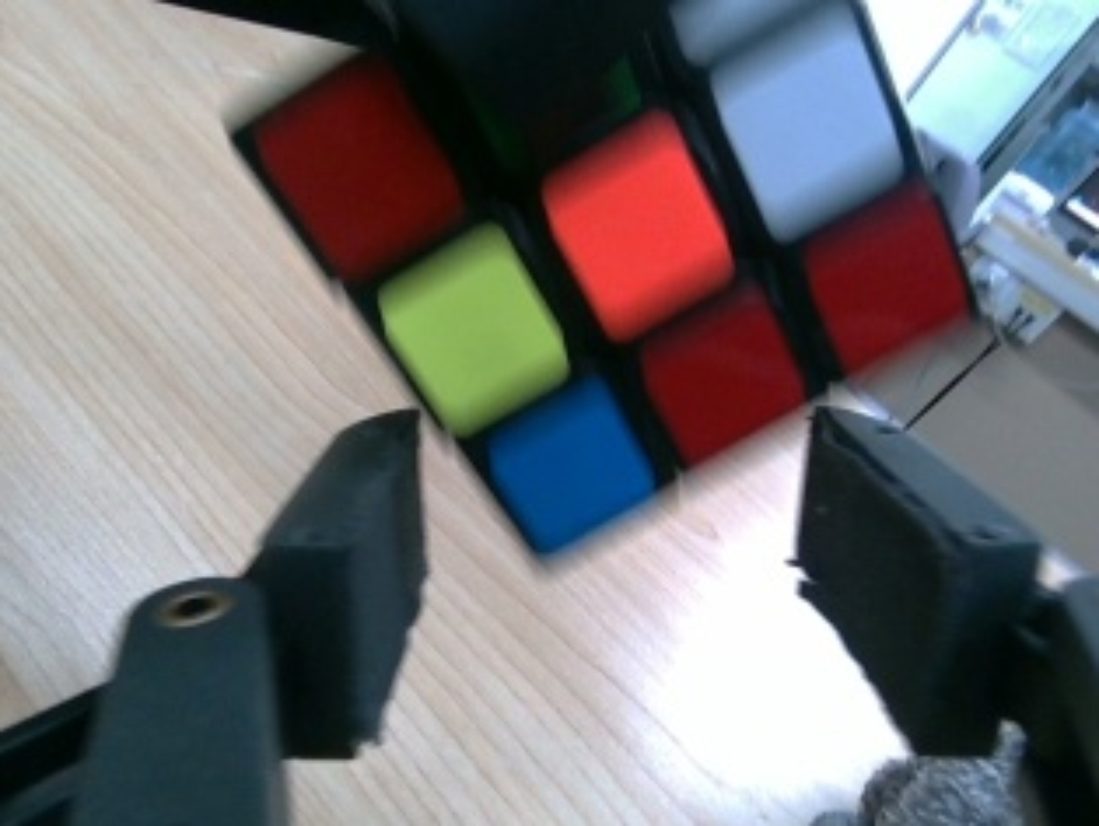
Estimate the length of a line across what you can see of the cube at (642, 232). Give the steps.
Actual size ≈ 2.4 cm
Opposite edges: (595, 144), (685, 311)
Apparent size = √((685 − 595)² + (311 − 144)²) = 190 px
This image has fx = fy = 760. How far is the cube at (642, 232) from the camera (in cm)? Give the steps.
Distance from the camera = focal length × actual size ÷ apparent size = 760 × 2.4 ÷ 190 = 9.6 cm
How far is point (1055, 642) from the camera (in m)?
0.065
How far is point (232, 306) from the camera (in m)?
0.254
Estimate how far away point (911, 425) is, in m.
1.498
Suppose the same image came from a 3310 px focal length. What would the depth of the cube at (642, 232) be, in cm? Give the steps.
Distance from the camera = focal length × actual size ÷ apparent size = 3310 × 2.4 ÷ 190 = 41.8 cm
